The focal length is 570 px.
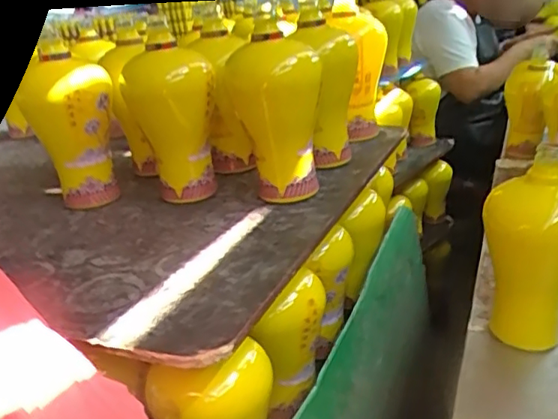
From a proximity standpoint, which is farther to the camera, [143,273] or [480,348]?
[480,348]

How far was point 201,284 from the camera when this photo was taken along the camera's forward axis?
47.4cm

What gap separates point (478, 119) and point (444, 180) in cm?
15.1

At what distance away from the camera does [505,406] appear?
52.5 centimetres

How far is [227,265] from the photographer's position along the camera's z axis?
49.9 centimetres

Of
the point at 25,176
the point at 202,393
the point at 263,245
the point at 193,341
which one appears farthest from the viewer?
the point at 25,176

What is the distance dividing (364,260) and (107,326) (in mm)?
416

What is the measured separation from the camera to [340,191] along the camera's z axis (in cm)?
62.5

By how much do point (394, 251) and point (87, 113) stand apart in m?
0.444

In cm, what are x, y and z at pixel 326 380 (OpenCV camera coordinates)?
(4.8, 17.2, 57.2)

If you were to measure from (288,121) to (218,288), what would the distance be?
19.2 centimetres

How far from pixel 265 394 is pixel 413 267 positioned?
1.516 ft

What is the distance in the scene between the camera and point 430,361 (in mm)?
866

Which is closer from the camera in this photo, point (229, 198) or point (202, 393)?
point (202, 393)

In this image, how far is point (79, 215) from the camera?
0.663 metres

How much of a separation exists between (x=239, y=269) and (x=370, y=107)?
1.078ft

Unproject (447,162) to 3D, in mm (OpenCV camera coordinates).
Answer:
(383, -107, 1288)

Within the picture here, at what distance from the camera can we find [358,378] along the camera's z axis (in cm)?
64.6

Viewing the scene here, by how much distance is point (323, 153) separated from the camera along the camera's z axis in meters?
0.681

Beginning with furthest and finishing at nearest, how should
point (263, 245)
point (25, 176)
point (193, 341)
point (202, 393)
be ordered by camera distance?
point (25, 176), point (263, 245), point (202, 393), point (193, 341)

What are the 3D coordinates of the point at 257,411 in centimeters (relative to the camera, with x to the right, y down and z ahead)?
(-1.8, 17.2, 48.2)

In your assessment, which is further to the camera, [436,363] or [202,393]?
[436,363]

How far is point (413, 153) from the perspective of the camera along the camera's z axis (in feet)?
3.863
